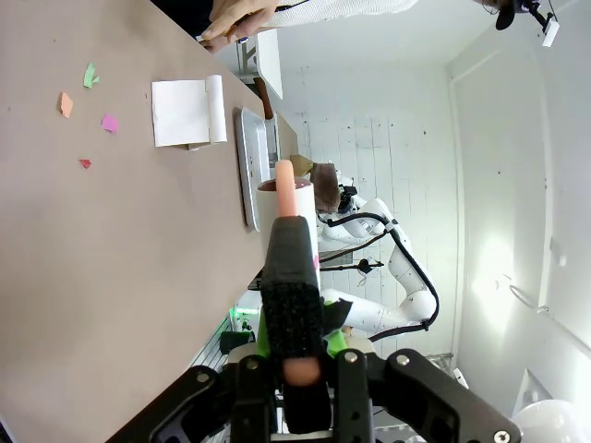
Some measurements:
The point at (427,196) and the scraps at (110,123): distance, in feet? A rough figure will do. 14 ft
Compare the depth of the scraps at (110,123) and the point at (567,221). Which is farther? The point at (567,221)
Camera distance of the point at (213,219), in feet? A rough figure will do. 2 ft
